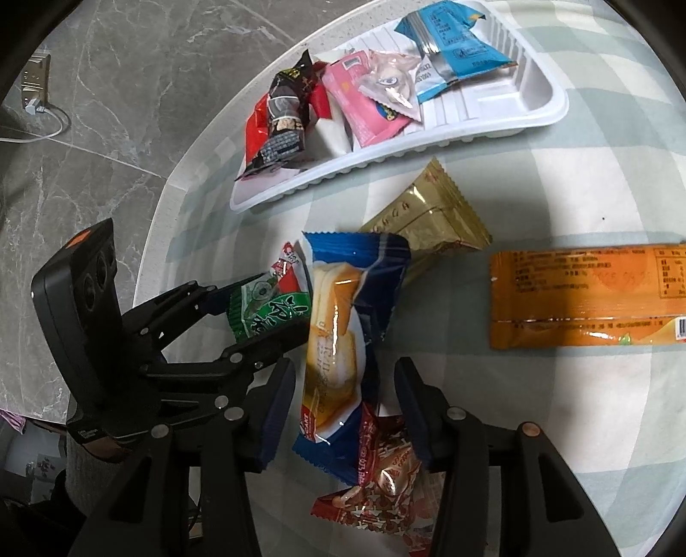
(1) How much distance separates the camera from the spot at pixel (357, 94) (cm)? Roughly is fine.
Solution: 14 centimeters.
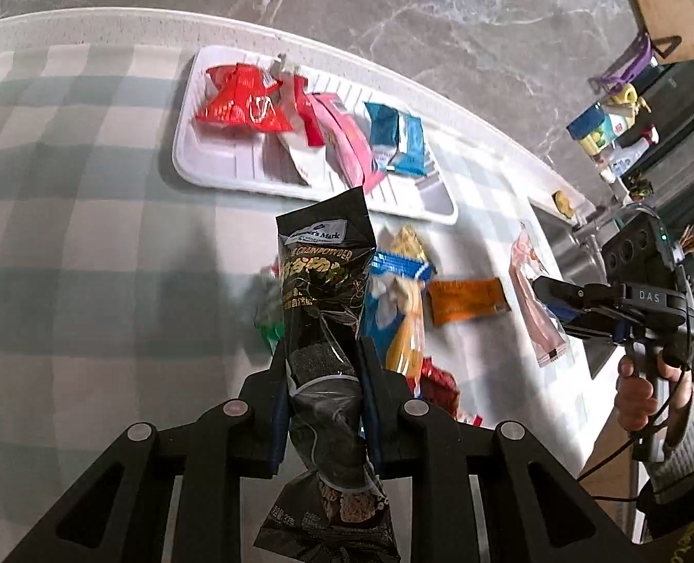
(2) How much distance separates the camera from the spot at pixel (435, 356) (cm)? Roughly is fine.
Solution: 27 centimeters.
